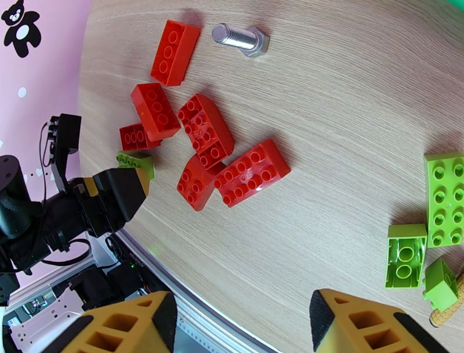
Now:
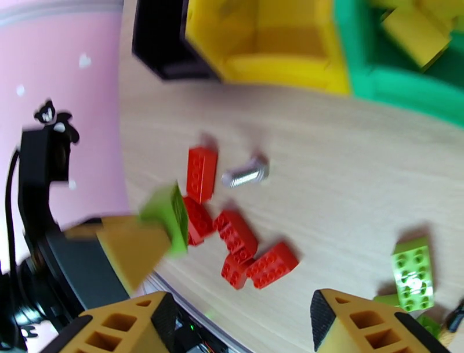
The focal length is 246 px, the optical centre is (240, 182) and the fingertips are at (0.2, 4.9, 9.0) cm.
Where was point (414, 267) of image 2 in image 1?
[452, 182]
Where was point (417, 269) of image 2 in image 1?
[455, 185]
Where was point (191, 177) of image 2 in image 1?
[161, 56]
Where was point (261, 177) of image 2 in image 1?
[258, 50]
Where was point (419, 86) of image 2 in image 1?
out of view
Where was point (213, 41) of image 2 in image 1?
out of view
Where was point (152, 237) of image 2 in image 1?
out of view
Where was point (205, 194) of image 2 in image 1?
[174, 79]
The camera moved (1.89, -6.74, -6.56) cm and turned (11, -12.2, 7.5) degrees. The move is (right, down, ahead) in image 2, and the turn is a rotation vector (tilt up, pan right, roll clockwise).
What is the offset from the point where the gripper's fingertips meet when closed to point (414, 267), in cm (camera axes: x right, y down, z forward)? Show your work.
In image 1: (452, 182)
Lens distortion: too large to triangulate
Depth: about 14.3 cm
Right of the camera: about 13.6 cm
Down from the camera: about 6.6 cm
Offset = (right, down, depth) - fingertips = (13.6, 6.6, 14.3) - (0.2, 4.9, 9.0) = (13.4, 1.7, 5.3) cm
Would closing now pinch that exact spot? no
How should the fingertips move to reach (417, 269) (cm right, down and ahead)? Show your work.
In image 1: (455, 185)
Lens distortion: too large to triangulate
Depth: about 14.1 cm
Right of the camera: about 13.8 cm
Down from the camera: about 6.7 cm
Offset = (right, down, depth) - fingertips = (13.8, 6.7, 14.1) - (0.2, 4.9, 9.0) = (13.6, 1.8, 5.1) cm
Would closing now pinch that exact spot? no
